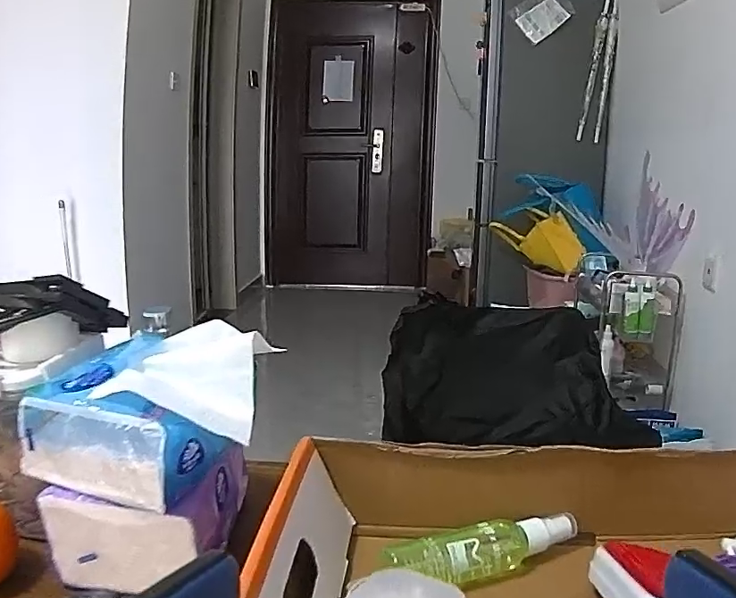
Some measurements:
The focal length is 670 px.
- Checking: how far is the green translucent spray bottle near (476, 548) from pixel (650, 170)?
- 2.19 m
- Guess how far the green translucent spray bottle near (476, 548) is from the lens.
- 0.36 m
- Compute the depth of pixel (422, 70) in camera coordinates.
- 4.48 m
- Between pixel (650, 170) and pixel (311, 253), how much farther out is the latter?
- 2.56 m
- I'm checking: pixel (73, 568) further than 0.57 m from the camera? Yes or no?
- No
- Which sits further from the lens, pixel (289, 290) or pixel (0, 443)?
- Pixel (289, 290)
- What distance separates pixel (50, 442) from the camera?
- 0.34 m
